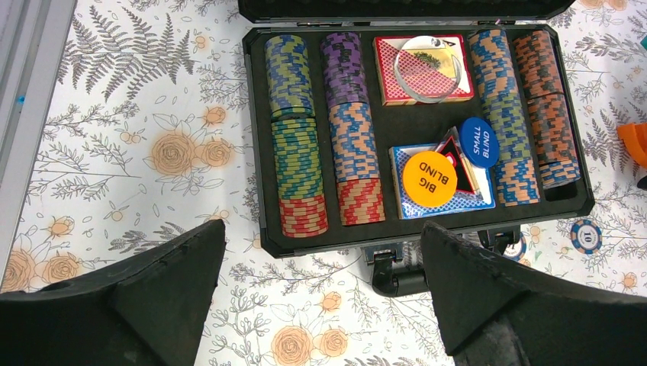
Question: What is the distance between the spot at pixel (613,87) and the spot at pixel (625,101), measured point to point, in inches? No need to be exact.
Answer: 1 inch

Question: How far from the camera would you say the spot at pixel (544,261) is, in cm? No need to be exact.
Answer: 37 centimetres

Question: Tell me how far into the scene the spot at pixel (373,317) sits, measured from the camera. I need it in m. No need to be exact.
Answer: 0.33 metres

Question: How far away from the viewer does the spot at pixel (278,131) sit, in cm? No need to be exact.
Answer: 28 centimetres

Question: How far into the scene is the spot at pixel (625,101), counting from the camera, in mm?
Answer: 418 millimetres

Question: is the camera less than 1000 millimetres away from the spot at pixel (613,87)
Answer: yep

